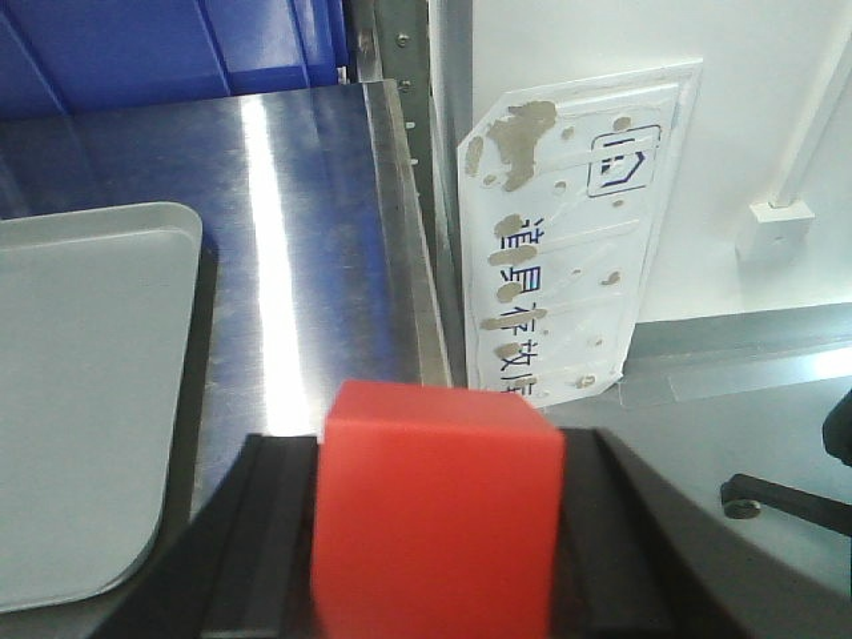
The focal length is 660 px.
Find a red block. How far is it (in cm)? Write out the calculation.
Pixel: (439, 489)
Edges: (317, 508), (556, 524)
Apparent size = sqrt((556 - 317)^2 + (524 - 508)^2) = 240 px
Real size ≈ 3.3 cm
Depth = focal length * real size / apparent size = 660 * 3.3 / 240 = 9.1 cm
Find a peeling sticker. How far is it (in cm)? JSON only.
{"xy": [515, 133], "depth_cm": 81.4}
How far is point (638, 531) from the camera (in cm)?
9.1
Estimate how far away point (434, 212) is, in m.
0.86
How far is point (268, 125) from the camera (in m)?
0.50
